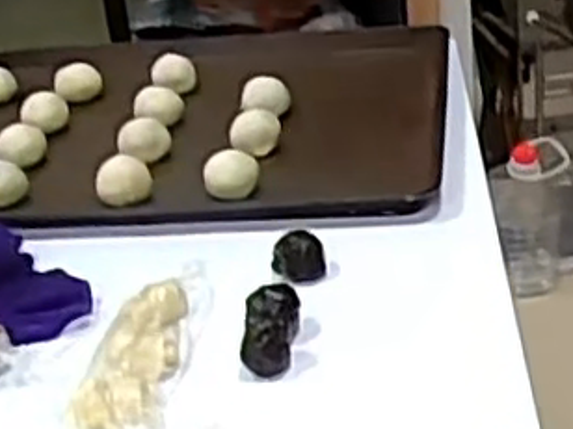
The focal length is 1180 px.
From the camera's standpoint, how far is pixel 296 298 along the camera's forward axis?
0.88 metres

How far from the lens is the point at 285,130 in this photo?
1.18m

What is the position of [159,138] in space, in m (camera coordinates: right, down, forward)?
(-0.128, -0.077, 1.182)

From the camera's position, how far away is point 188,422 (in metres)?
0.80

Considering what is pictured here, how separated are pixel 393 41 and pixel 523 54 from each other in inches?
50.41

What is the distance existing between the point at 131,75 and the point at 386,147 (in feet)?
1.15

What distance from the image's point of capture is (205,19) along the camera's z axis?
8.303ft

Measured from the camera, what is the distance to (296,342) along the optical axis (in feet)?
2.82

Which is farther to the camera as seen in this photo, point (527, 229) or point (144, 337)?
point (527, 229)

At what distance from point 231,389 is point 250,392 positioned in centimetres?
1.4

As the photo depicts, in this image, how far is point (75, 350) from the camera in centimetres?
89.3

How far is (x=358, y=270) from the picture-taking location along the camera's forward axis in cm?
94.7

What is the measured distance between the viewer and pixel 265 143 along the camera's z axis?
116.4 cm

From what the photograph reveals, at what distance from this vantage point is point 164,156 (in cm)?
118.7

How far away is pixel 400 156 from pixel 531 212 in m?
1.19

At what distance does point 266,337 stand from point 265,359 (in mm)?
16

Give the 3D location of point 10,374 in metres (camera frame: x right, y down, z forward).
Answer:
(-0.202, 0.117, 0.868)

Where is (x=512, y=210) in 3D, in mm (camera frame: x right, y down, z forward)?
(447, -7, 2319)

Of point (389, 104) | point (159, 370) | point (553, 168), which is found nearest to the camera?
point (159, 370)

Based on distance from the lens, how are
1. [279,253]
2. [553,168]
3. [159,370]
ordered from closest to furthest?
[159,370] → [279,253] → [553,168]

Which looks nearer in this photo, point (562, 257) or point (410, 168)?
point (410, 168)

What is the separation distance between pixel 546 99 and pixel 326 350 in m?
1.88
